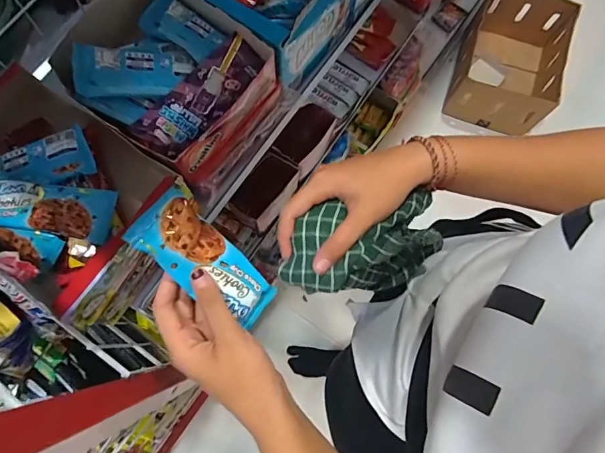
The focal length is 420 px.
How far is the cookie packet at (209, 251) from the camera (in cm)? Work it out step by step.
Edges: (147, 208), (259, 319)
Physical size ~ 11.9 cm
Apparent size = sqrt((259 - 147)**2 + (319 - 208)**2) = 158 px
Distance = focal length * physical size / apparent size = 420 * 11.9 / 158 = 31.6 cm
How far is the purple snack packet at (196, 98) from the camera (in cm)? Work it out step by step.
Edges: (145, 147), (254, 51)
Physical size ~ 14.3 cm
Apparent size = sqrt((254 - 145)**2 + (147 - 51)**2) = 145 px
Distance = focal length * physical size / apparent size = 420 * 14.3 / 145 = 41.4 cm
